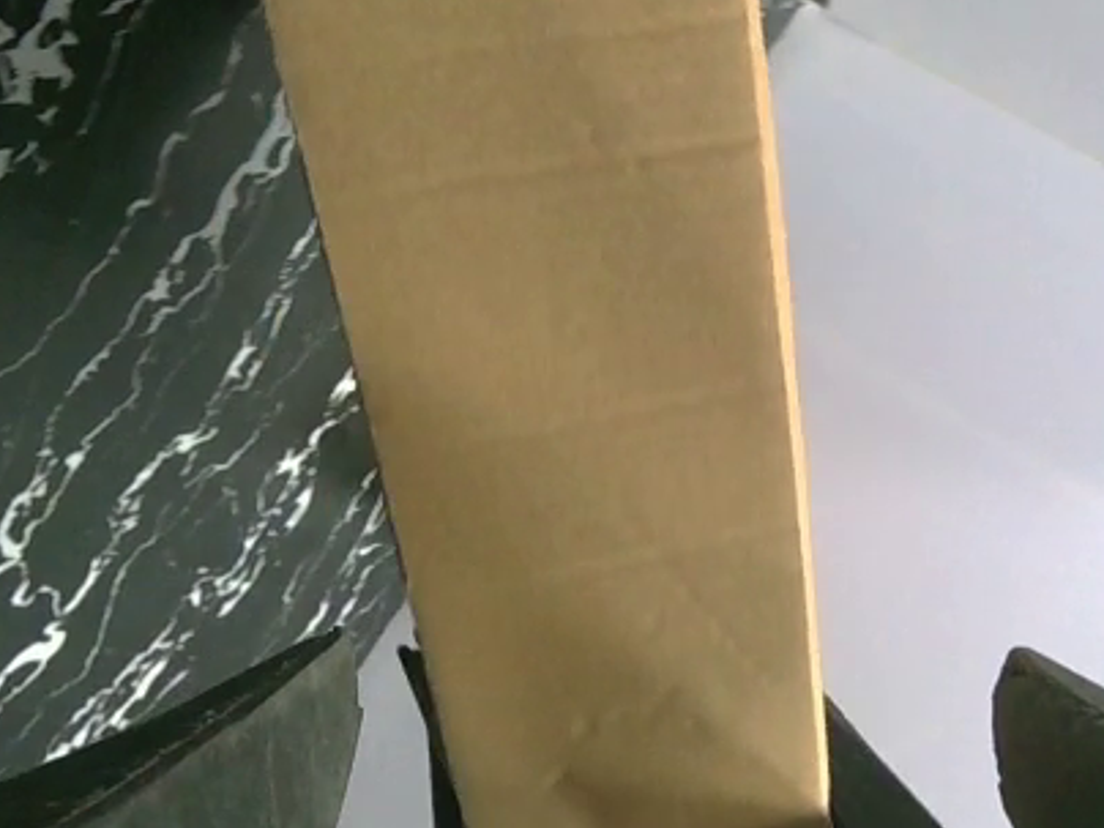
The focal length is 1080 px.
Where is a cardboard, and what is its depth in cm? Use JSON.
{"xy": [523, 45], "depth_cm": 12.9}
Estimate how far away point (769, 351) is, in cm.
14.9
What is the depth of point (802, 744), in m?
0.170
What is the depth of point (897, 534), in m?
0.805
